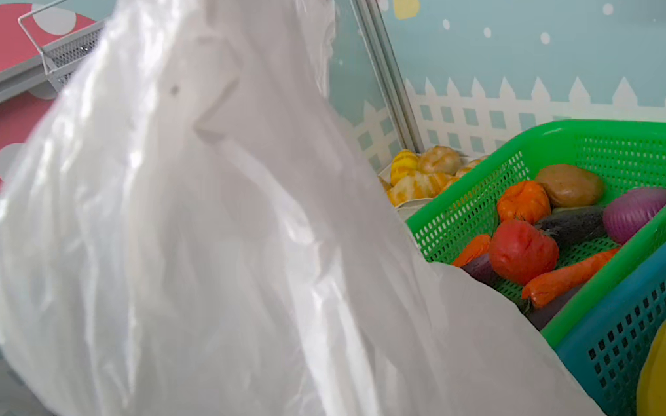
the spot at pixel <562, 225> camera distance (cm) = 49.6
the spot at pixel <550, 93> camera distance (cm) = 58.9
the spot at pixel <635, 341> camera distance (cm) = 32.6
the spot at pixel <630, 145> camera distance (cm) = 50.3
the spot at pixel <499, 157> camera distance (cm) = 59.5
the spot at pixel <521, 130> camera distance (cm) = 66.6
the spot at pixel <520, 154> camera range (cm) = 60.3
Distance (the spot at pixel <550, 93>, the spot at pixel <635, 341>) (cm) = 36.8
